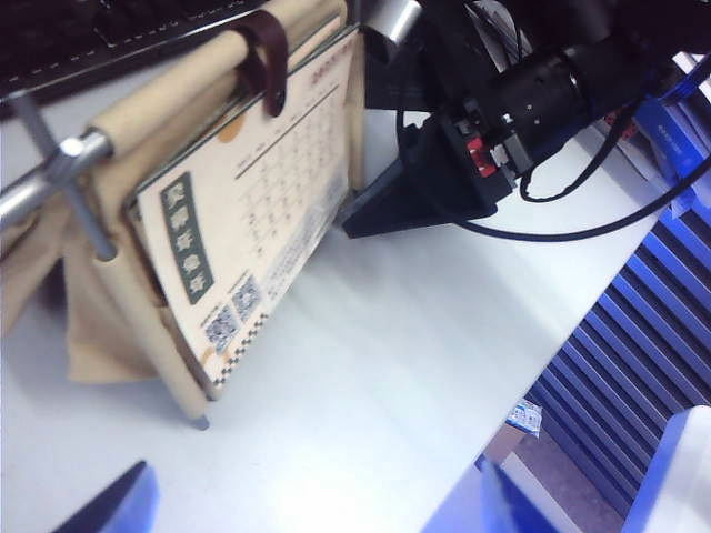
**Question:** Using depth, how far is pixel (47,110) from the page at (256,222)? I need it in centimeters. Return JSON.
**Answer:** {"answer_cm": 17.5}

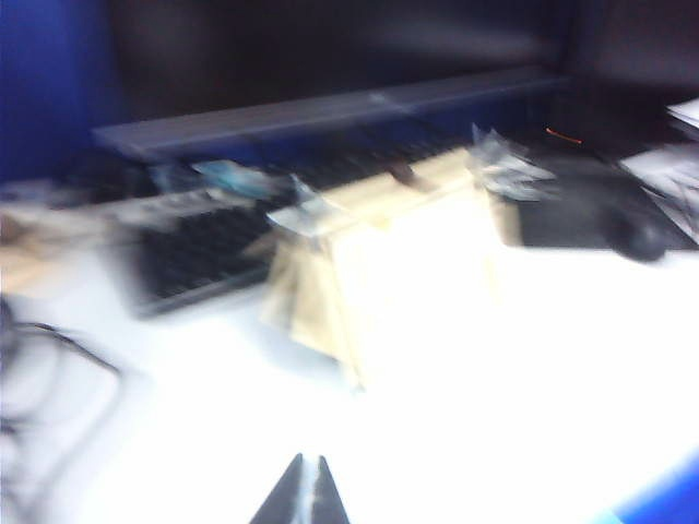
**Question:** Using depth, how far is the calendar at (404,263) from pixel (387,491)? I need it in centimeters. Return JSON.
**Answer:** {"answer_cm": 15.8}

